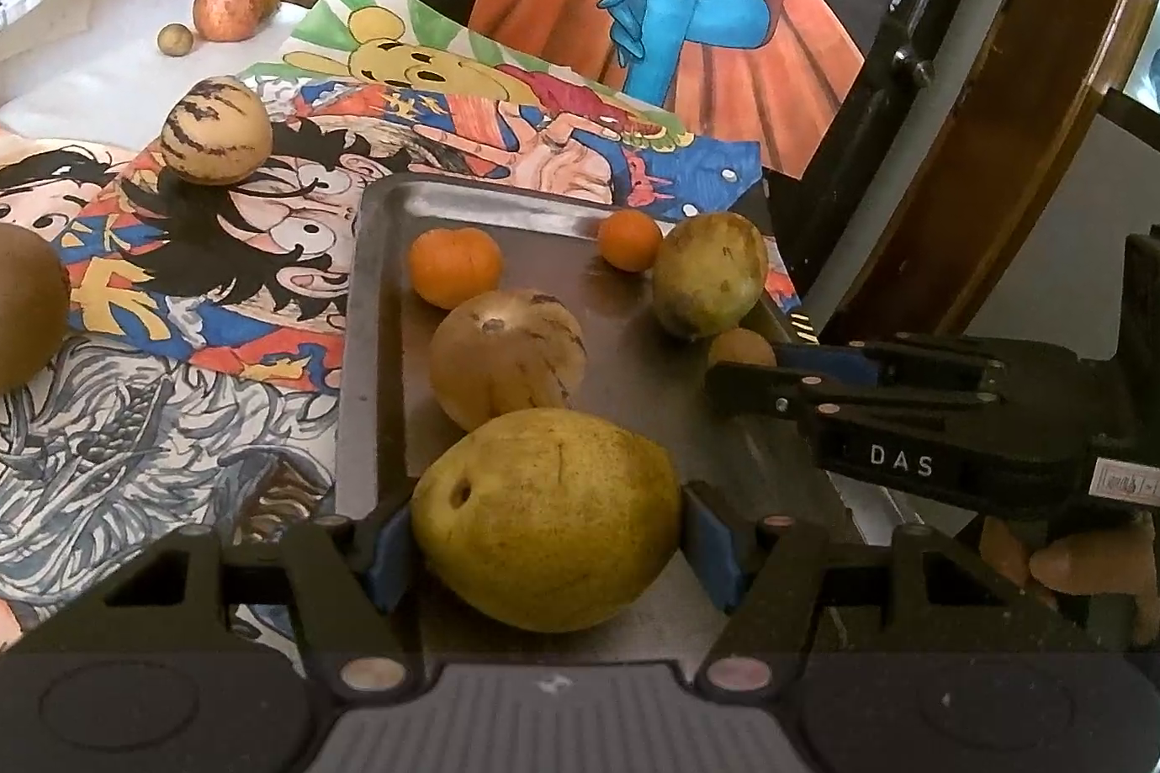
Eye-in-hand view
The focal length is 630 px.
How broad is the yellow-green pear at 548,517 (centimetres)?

5.5 cm

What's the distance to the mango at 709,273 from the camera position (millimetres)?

257 mm

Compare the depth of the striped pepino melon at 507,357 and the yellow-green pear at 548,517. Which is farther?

The striped pepino melon

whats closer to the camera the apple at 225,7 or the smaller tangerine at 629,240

The smaller tangerine

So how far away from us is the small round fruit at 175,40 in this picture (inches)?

14.2 in

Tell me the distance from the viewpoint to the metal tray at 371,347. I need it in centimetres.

19.4 cm

